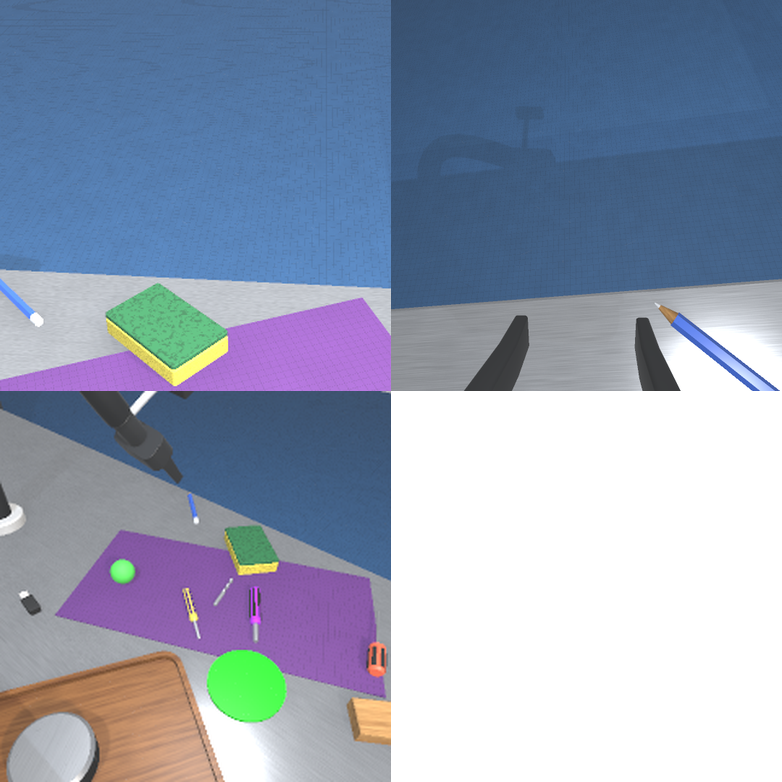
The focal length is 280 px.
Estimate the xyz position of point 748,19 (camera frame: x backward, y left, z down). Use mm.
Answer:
(-1295, -775, -839)

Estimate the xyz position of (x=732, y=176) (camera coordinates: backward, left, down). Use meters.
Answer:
(-0.946, -0.512, -0.064)

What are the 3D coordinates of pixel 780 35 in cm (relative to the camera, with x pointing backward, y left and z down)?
(-121.4, -87.8, -72.0)

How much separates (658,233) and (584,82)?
77.8cm

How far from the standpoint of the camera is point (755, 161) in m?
0.959

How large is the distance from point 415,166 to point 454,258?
0.482 meters

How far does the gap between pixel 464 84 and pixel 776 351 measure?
1560 millimetres

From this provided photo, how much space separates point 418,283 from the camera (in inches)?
38.01

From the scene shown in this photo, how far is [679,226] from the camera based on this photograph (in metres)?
0.899

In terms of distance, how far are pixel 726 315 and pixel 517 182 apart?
977mm

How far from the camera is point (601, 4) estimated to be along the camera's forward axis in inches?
60.41

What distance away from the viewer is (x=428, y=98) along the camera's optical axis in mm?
1399

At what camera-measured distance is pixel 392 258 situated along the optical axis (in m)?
1.027

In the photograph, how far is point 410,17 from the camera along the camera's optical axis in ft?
5.834

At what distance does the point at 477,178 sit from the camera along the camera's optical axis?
44.25 inches

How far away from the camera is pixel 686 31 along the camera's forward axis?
1326 mm
